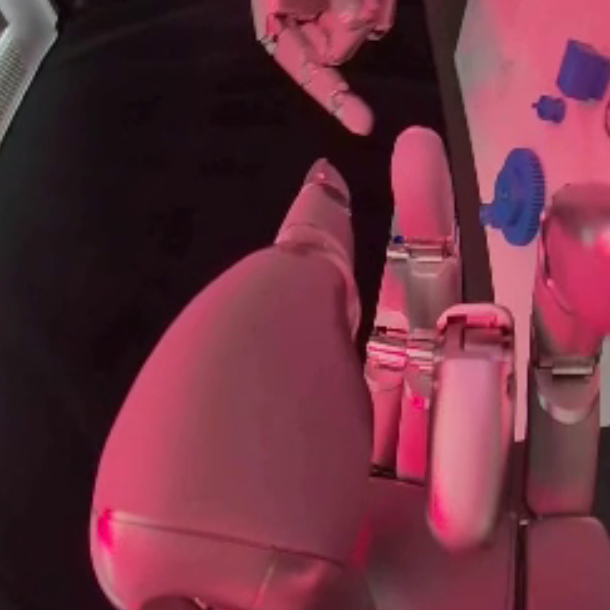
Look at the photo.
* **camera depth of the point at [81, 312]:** 74.9 cm
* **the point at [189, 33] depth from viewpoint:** 94.7 cm
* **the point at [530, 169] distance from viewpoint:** 20.6 cm
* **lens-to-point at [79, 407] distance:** 68.6 cm
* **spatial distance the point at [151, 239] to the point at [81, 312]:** 24.4 cm
